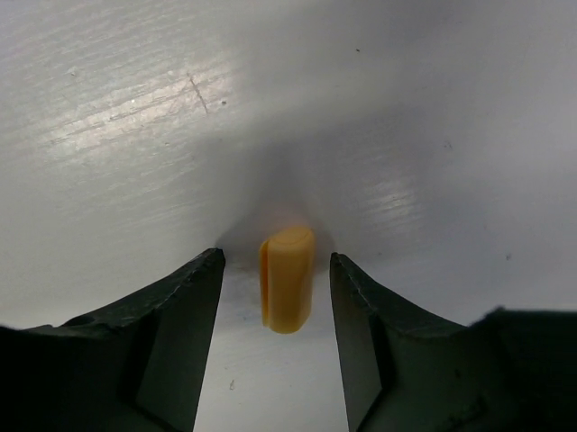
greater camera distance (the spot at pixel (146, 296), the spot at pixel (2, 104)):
The spot at pixel (2, 104).
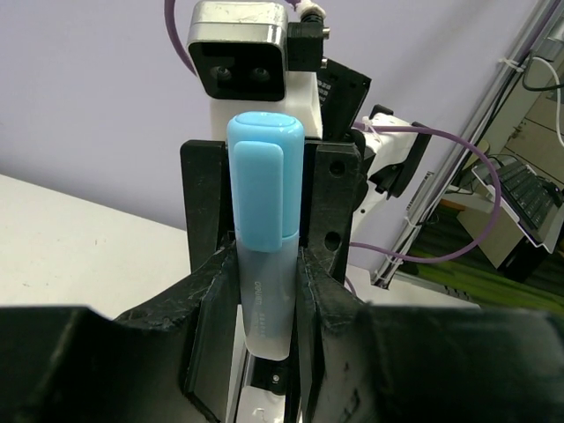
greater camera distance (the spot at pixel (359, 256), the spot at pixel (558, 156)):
The spot at pixel (558, 156).
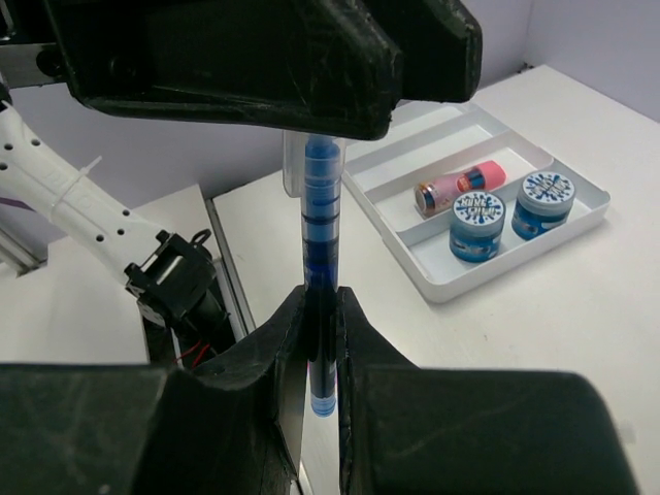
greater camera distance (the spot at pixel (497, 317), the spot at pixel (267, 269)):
The spot at pixel (267, 269).
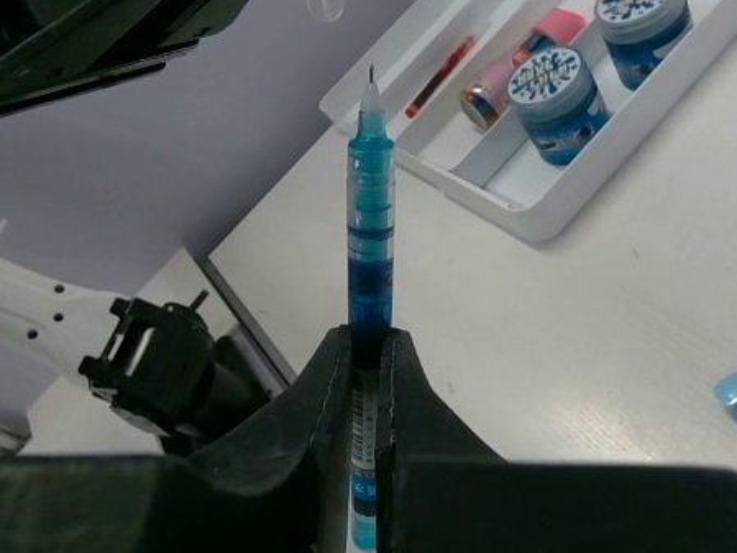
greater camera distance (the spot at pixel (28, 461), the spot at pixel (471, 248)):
The spot at pixel (471, 248).
